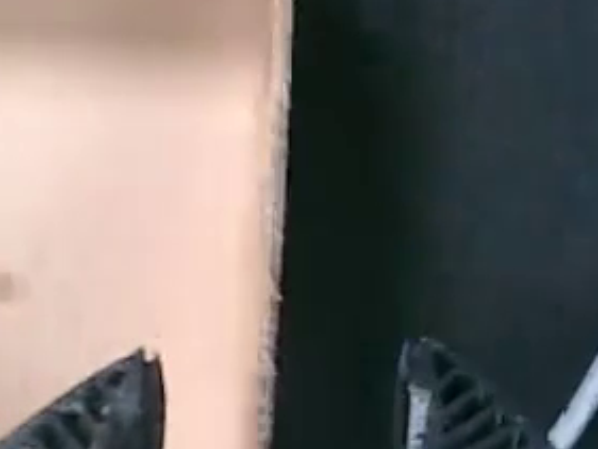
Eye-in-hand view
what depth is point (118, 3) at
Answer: Roughly 0.198 m.
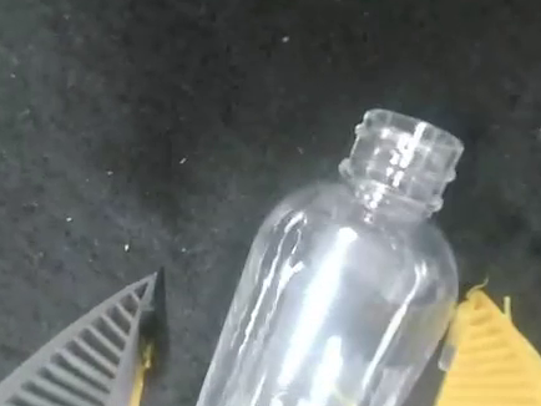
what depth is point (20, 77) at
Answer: Roughly 0.133 m.
